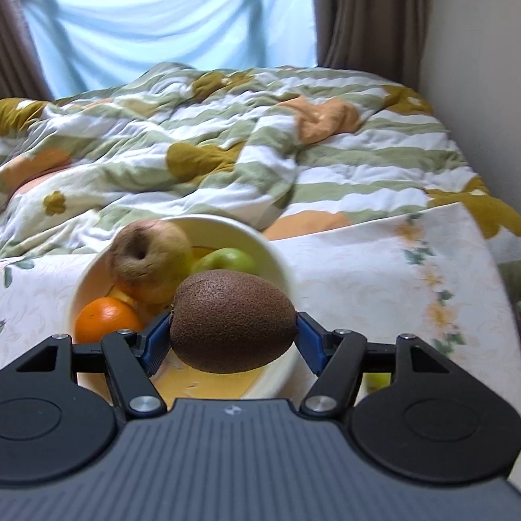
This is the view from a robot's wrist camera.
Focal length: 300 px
How wide is the kiwi at pixel (233, 321) from the gripper's point of view?
A) 11.8cm B) 7.8cm C) 5.2cm D) 17.7cm
Answer: C
